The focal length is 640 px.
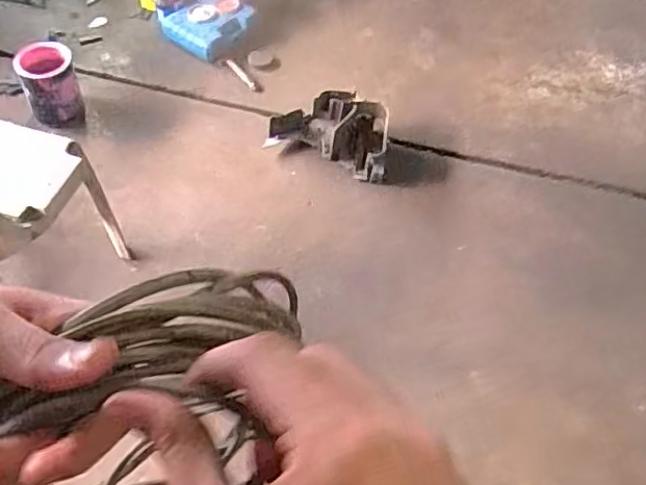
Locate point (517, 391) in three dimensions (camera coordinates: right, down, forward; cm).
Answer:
(45.7, 35.2, 153.8)

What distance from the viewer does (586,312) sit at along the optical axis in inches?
67.80

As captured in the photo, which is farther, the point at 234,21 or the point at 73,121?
the point at 234,21

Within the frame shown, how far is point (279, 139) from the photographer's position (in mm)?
1949

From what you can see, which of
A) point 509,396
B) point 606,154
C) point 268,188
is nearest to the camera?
point 509,396

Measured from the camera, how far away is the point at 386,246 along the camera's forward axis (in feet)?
5.939

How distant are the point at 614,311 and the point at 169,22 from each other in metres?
1.702

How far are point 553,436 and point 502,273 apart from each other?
464mm

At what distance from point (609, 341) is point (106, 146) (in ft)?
5.045

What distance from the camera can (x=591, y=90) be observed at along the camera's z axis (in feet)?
7.504

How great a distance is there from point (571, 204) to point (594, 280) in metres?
0.279

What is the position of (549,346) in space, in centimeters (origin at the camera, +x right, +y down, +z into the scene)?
(56.3, 25.8, 163.0)

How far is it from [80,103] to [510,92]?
1431 millimetres

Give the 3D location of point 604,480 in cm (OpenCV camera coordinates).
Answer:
(61.1, 51.7, 142.9)

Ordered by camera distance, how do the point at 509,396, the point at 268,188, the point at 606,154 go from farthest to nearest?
the point at 606,154 > the point at 268,188 > the point at 509,396

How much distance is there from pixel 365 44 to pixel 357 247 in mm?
817

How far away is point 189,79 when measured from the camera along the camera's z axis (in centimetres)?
213.2

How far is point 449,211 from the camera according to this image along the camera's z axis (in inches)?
74.19

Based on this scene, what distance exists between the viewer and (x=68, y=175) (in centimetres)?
135.7

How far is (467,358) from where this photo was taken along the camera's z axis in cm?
159.1

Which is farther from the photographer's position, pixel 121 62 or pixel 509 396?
pixel 121 62

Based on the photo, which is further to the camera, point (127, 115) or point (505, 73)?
point (505, 73)

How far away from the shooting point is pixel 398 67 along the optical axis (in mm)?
2215
